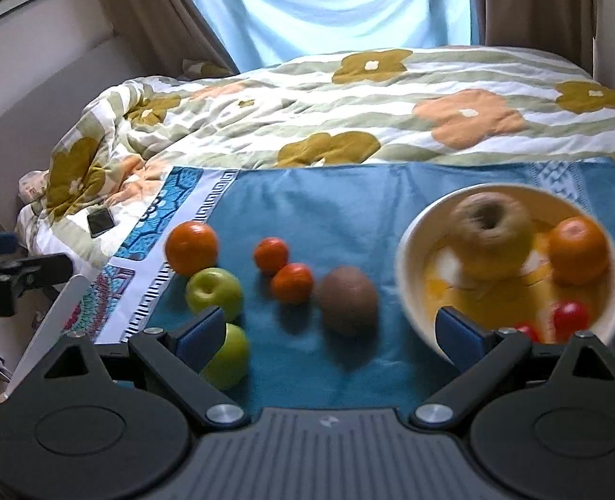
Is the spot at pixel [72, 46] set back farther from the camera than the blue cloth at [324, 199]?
yes
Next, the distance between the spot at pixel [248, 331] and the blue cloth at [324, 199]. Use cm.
approx. 18.3 cm
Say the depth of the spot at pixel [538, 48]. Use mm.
approx. 1054 mm
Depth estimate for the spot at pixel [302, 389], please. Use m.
approx. 0.272 m
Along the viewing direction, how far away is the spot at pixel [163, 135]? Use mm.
approx. 1133 mm
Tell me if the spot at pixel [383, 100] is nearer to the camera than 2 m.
yes
